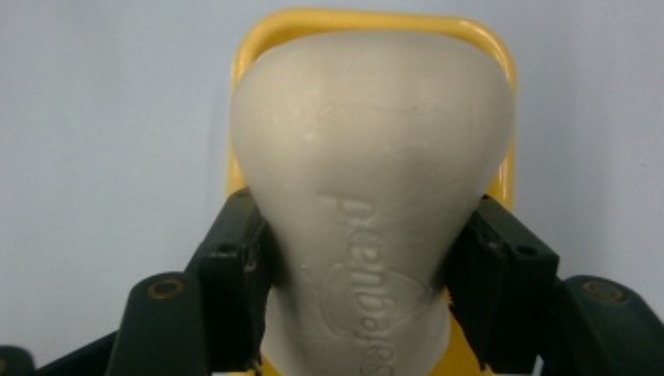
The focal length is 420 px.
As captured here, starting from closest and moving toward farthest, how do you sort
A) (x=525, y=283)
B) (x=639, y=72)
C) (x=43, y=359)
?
1. (x=525, y=283)
2. (x=43, y=359)
3. (x=639, y=72)

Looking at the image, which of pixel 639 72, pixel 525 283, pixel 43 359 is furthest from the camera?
pixel 639 72

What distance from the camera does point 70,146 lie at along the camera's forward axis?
16.7 cm

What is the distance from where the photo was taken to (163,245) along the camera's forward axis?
167mm

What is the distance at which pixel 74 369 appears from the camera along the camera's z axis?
0.06 meters

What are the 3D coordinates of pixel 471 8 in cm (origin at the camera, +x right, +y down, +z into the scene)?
(5.8, -7.5, 17.9)

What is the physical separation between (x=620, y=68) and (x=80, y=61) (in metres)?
0.22

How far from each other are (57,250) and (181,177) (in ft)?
0.19

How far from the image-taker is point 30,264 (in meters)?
0.16

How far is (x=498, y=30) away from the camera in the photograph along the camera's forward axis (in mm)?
179

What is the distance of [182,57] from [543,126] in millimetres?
152

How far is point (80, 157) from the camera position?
167mm

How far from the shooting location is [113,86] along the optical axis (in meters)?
0.17

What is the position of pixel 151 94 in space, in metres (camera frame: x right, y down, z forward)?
(-0.074, -0.038, 0.170)

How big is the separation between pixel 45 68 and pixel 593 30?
228 millimetres

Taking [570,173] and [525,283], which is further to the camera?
[570,173]

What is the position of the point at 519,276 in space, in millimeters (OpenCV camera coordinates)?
(31, 15, 70)

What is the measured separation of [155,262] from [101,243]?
23mm

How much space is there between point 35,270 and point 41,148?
0.05 meters

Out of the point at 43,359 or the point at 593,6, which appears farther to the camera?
the point at 593,6

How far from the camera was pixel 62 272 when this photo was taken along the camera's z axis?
16.4 centimetres

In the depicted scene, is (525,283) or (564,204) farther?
(564,204)

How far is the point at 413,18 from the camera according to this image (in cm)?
14.1
